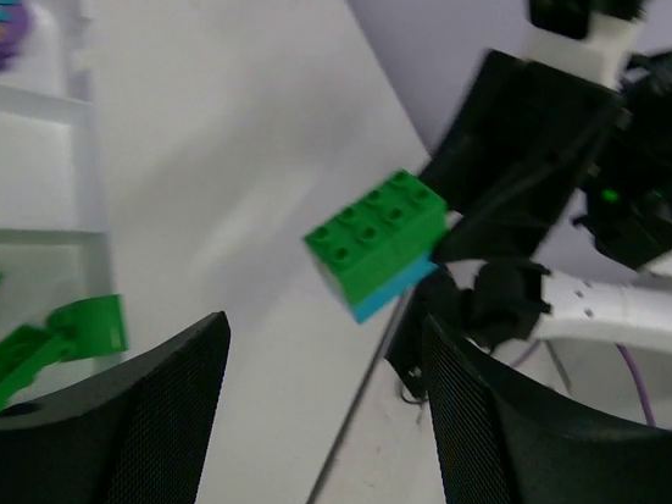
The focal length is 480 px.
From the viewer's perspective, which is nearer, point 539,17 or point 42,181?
point 539,17

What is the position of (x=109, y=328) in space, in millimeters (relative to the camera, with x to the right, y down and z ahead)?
(-121, 41, 255)

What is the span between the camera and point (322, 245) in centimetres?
21.9

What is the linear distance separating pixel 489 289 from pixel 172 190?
0.331 meters

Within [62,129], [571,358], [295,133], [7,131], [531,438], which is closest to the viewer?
[531,438]

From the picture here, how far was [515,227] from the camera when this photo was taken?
0.270 meters

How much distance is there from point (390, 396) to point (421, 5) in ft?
1.631

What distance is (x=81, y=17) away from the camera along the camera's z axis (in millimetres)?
343

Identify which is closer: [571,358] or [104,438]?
[104,438]

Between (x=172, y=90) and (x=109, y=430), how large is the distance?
0.367 metres

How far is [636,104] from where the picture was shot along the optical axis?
0.297 metres

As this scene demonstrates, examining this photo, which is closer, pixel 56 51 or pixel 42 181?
pixel 42 181

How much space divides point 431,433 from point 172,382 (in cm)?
52.4

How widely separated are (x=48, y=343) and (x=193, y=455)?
167 millimetres

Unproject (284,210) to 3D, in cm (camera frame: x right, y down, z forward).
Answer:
(-4.9, -4.0, 46.2)

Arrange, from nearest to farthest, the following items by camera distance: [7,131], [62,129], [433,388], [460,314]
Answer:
1. [433,388]
2. [7,131]
3. [62,129]
4. [460,314]

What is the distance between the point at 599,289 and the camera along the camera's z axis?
0.495 m

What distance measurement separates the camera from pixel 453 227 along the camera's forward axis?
0.247 metres

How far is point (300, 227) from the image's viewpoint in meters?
0.473

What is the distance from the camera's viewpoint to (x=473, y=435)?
94 millimetres

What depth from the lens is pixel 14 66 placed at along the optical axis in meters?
0.295

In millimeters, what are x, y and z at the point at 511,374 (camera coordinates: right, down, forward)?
(37, 25, 98)

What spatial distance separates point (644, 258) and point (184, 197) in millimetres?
355
